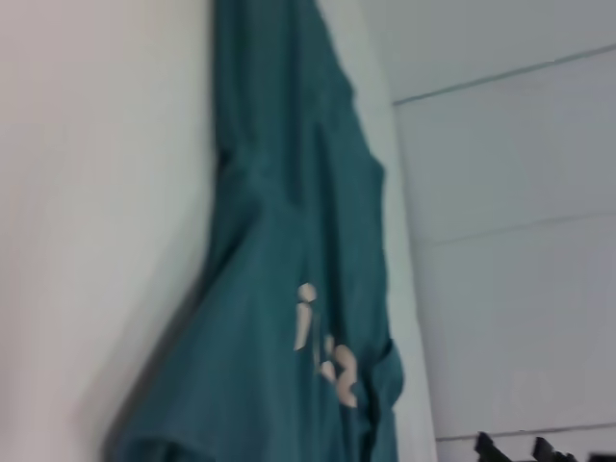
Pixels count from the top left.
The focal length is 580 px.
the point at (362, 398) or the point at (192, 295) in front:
the point at (192, 295)
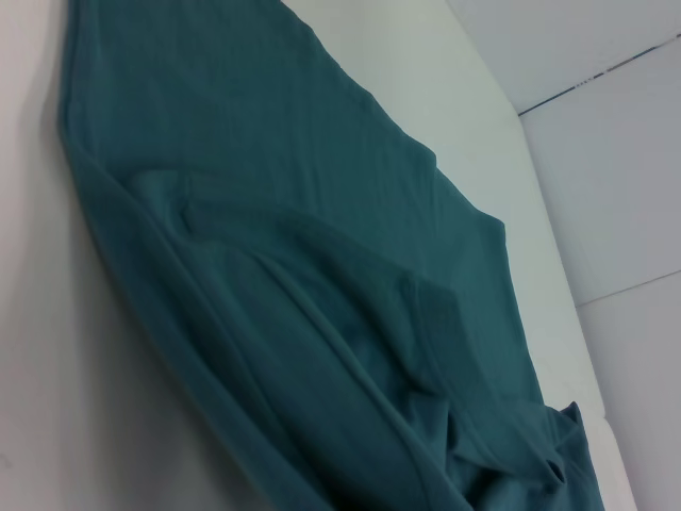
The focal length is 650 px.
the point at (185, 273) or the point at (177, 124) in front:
the point at (185, 273)
